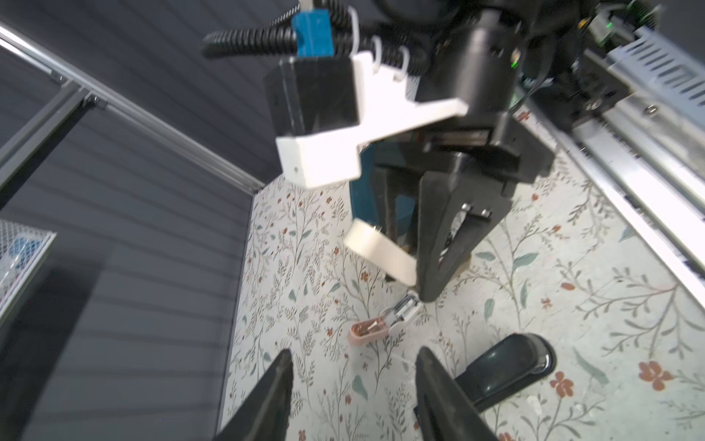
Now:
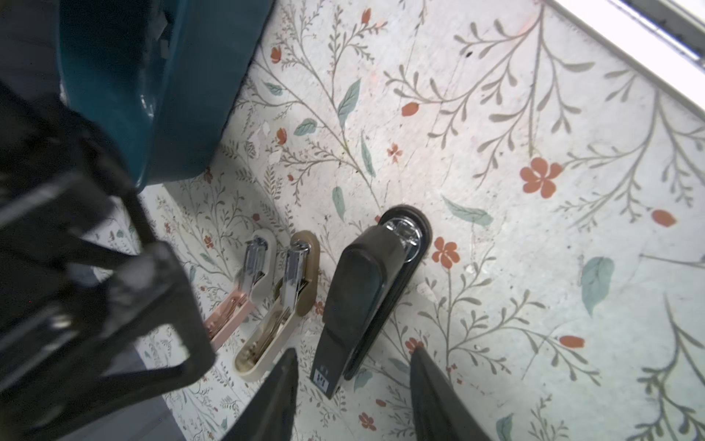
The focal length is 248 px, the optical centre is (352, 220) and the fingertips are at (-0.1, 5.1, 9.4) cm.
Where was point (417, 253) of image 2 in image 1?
[541, 372]
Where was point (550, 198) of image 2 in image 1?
[658, 392]
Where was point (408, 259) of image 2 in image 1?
[534, 371]
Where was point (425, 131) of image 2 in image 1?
[574, 303]
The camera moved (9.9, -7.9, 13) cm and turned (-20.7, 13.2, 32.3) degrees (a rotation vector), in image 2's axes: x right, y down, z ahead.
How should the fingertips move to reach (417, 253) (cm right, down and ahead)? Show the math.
Match in image 1: (541, 372)
Lens distortion: small, but non-square pixels can throw off triangulation
Estimated depth ≈ 15.9 cm
Right of the camera = (x - centre x) × depth / focal length = (417 - 352) × 15.9 / 248 = 4.2 cm
Down from the camera = (y - centre y) × depth / focal length = (253 - 220) × 15.9 / 248 = 2.1 cm
Offset = (right, down, depth) - fingertips = (4.2, 2.1, 15.9) - (-0.1, 5.1, 9.4) = (4.3, -3.0, 6.5) cm
Is that point where the fingertips would close? no
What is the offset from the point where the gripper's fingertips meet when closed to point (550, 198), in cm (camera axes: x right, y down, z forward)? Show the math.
Match in image 1: (658, 392)
Lens distortion: small, but non-square pixels can throw off triangulation
Estimated depth ≈ 12.9 cm
Right of the camera = (x - centre x) × depth / focal length = (550 - 352) × 12.9 / 248 = 10.3 cm
Down from the camera = (y - centre y) × depth / focal length = (198 - 220) × 12.9 / 248 = -1.1 cm
Offset = (right, down, depth) - fingertips = (10.3, -1.1, 12.9) - (-0.1, 5.1, 9.4) = (10.4, -6.2, 3.5) cm
Is that point where the fingertips would close? no
